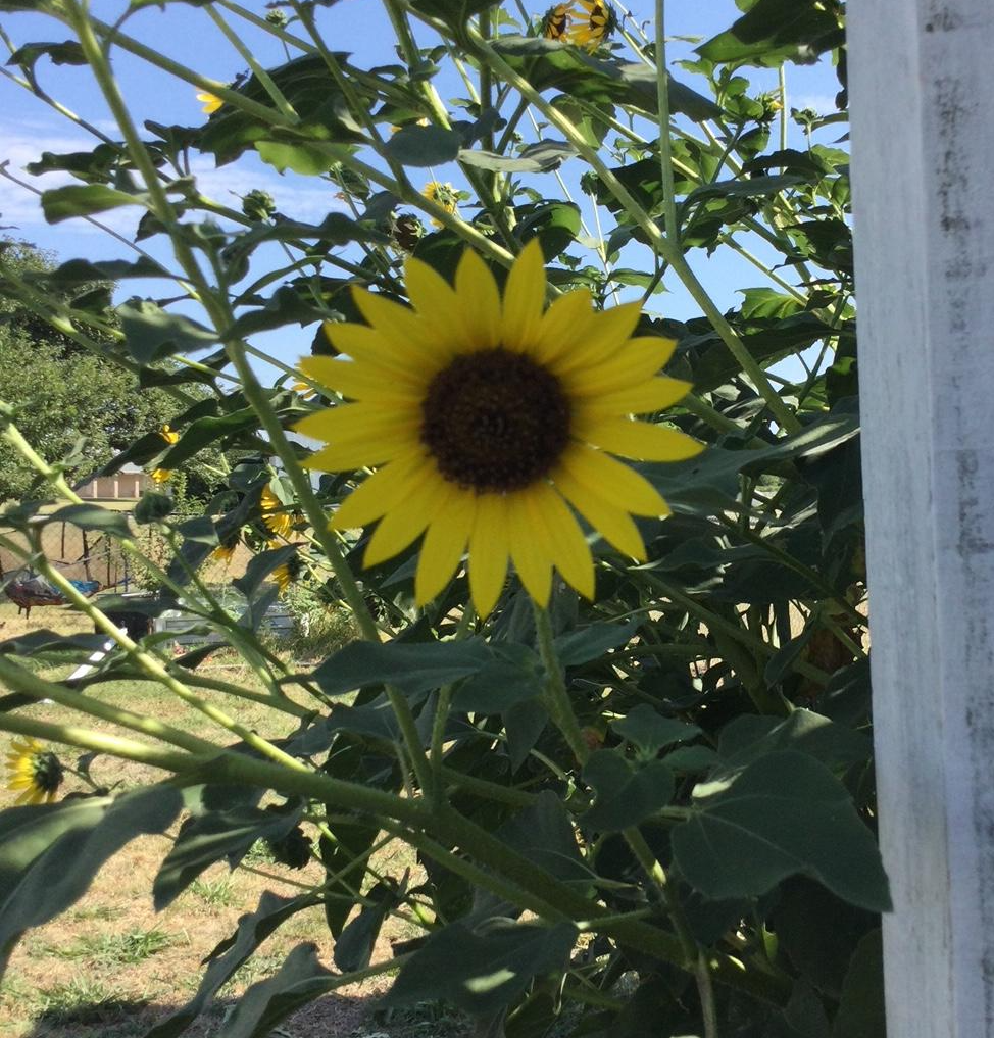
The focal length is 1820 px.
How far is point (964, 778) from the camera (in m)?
0.45
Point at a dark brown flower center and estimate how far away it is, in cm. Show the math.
Pixel: (495, 421)
Edges: (424, 416), (568, 425)
Size in pixels = sqrt((568 - 424)**2 + (425 - 416)**2) = 144 px
Actual size ~ 3.9 cm
Depth = focal length * actual size / size in pixels = 1820 * 3.9 / 144 = 49.3 cm
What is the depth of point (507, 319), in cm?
47.1
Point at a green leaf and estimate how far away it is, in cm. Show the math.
Pixel: (779, 834)
Edges: (679, 826), (878, 850)
Size in pixels = sqrt((878 - 679)**2 + (850 - 826)**2) = 200 px
Actual size ~ 5.2 cm
Depth = focal length * actual size / size in pixels = 1820 * 5.2 / 200 = 47.3 cm
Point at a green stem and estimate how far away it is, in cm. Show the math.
Pixel: (558, 688)
Edges: (534, 601), (579, 763)
Size in pixels = sqrt((579 - 534)**2 + (763 - 601)**2) = 168 px
Actual size ~ 4.7 cm
Depth = focal length * actual size / size in pixels = 1820 * 4.7 / 168 = 50.9 cm
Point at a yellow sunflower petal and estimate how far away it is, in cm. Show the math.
Pixel: (637, 439)
Edges: (575, 428), (702, 449)
Size in pixels = sqrt((702 - 575)**2 + (449 - 428)**2) = 129 px
Actual size ~ 3.3 cm
Depth = focal length * actual size / size in pixels = 1820 * 3.3 / 129 = 46.6 cm
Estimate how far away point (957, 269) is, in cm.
44.5
